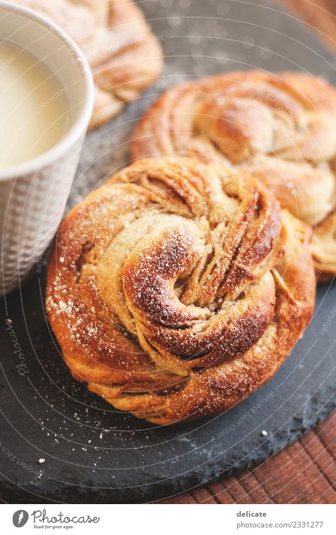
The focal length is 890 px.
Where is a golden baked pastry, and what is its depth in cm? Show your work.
Position in the image: (178, 288)
Edge pixels: (63, 353), (299, 222)
Size in the image = sqrt((299 - 63)**2 + (353 - 222)**2) = 270 px
Actual size ~ 9.8 cm
Distance from the camera = focal length * actual size / size in the image = 890 * 9.8 / 270 = 32.3 cm
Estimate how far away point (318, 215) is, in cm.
36.4
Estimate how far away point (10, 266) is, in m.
0.33
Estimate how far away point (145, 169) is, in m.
0.34
